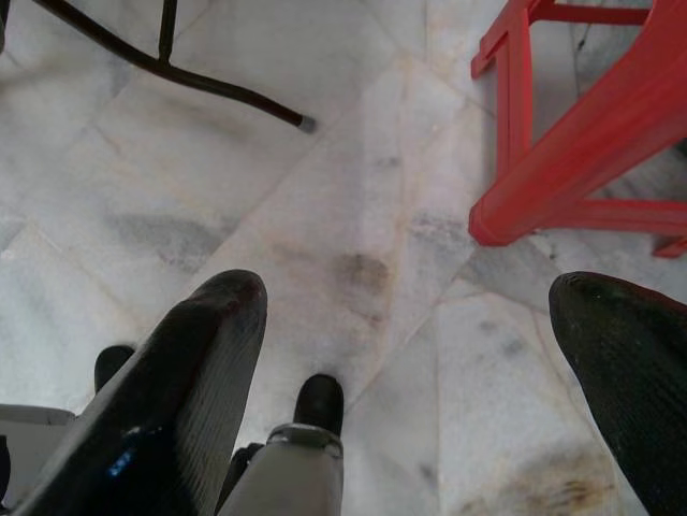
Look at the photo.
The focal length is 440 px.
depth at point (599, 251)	0.691 metres
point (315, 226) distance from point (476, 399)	0.363 metres
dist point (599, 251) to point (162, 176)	0.722 metres
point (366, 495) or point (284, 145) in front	point (366, 495)
